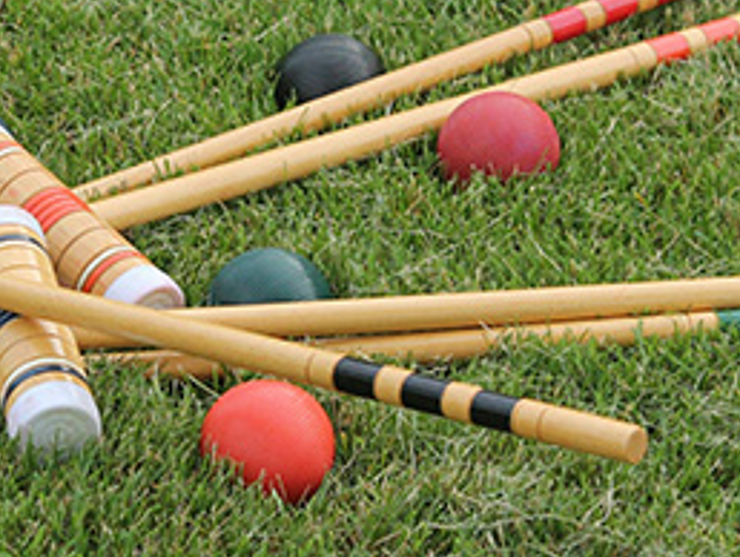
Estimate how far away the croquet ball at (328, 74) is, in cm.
326.0
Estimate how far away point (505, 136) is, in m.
3.03
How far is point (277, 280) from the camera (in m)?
2.68
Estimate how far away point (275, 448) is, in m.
2.36
